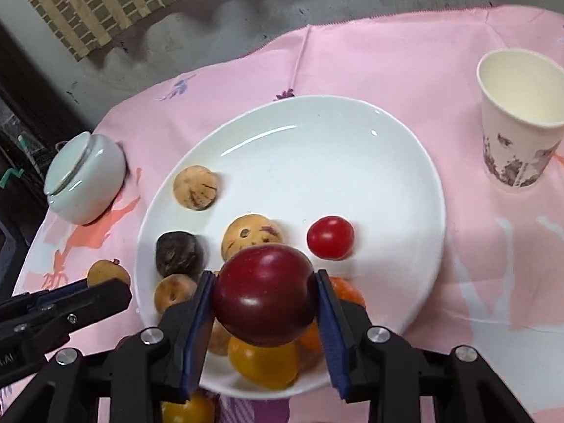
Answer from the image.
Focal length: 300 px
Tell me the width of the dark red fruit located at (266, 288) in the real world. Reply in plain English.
38 mm wide.

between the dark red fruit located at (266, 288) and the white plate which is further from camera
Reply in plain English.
The white plate is further.

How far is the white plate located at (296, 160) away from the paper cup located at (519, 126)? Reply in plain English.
It's about 189 mm.

